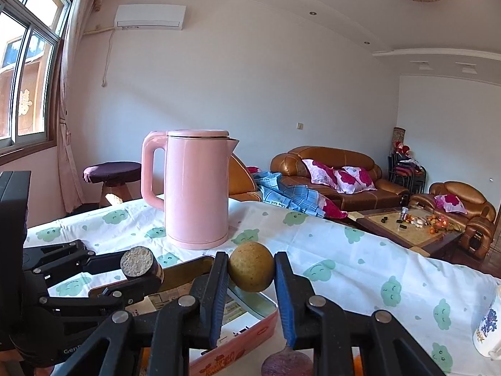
Is it false that the round brownish-yellow fruit at x=251, y=264 is bigger than the kettle in real life?
A. yes B. no
A. yes
If a list named the round brownish-yellow fruit at x=251, y=264 as the bulky one and the kettle as the compact one, would the list contain an error?
A. no B. yes
B. yes
